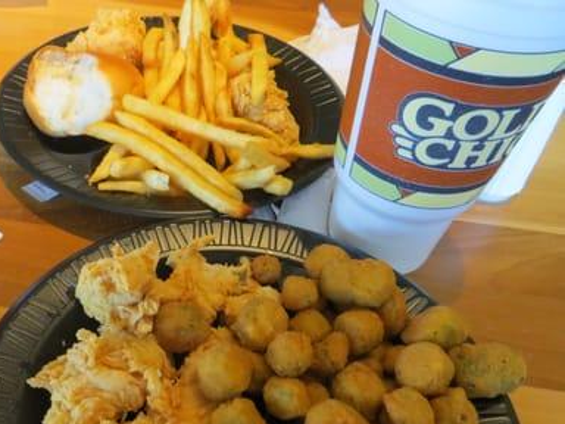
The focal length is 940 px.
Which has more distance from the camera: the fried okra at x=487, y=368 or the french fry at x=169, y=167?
the french fry
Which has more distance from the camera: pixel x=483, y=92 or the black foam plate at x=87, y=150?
the black foam plate at x=87, y=150
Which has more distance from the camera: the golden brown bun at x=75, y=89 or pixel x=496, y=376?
the golden brown bun at x=75, y=89
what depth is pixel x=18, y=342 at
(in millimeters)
around 481 mm
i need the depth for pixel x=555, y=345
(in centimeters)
around 51.3 cm
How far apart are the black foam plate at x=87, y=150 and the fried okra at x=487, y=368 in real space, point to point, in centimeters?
around 27.8 cm
